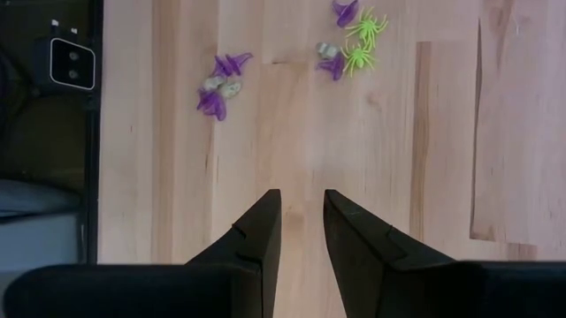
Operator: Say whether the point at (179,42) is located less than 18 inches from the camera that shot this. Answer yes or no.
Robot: Yes
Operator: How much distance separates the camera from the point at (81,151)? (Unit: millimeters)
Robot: 321 millimeters
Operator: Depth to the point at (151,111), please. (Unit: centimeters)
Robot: 29.5 centimeters
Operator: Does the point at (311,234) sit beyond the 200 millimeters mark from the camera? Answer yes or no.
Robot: Yes
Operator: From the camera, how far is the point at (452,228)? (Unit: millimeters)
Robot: 221 millimeters
